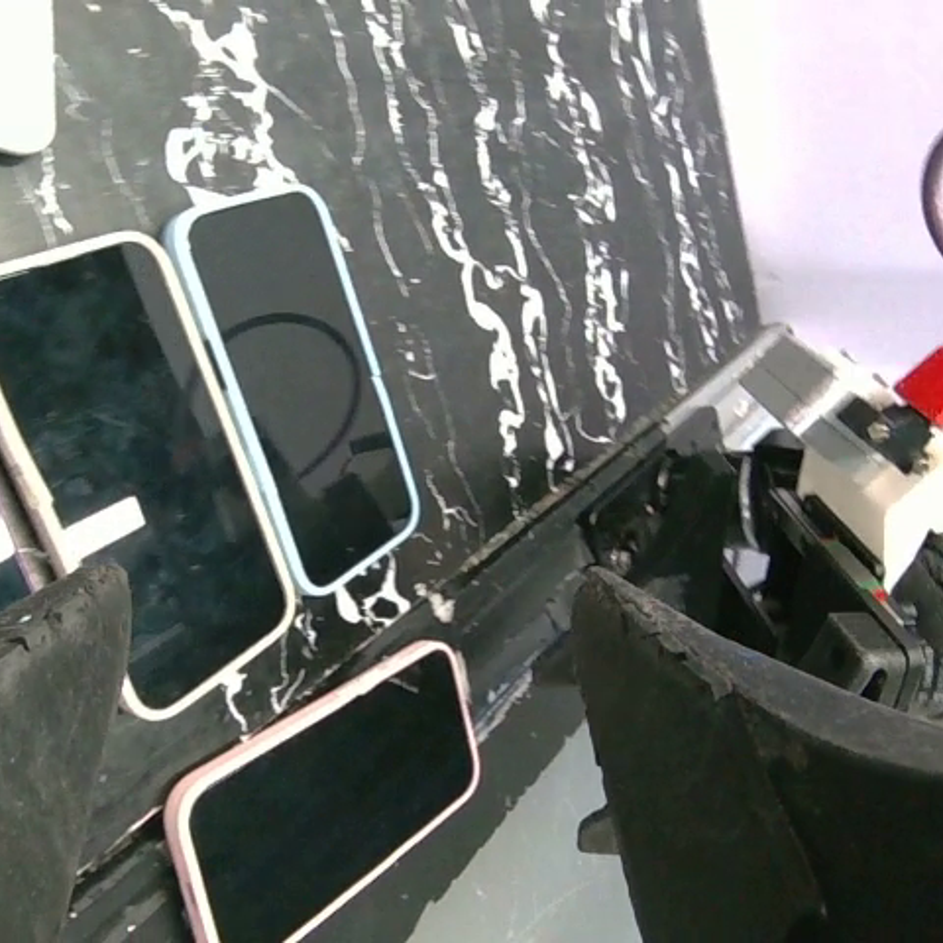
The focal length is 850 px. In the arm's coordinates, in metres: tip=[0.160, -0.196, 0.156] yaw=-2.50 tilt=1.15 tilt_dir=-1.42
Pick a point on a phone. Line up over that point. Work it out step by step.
Phone: pixel (305, 810)
Spot straight below the gripper: (5, 559)
Offset right in the image ≈ 0.115 m
Offset up in the image ≈ -0.096 m
Image right, in the arm's axes = (cos(yaw), sin(yaw)) = (cos(-2.50), sin(-2.50)) = (-0.801, -0.598)
Image up, in the arm's axes = (-sin(yaw), cos(yaw)) = (0.598, -0.801)
Move = offset right × image right + offset up × image up = 0.115 × (-0.801, -0.598) + (-0.096) × (0.598, -0.801) = (-0.150, 0.008) m
New position = tip + move = (0.160, -0.196) + (-0.150, 0.008) = (0.010, -0.188) m
Length of the move = √((-0.150)² + 0.008²) = 0.150 m
Lined up before the move (within 0.02 m)? 0.150 ≥ 0.02, so no
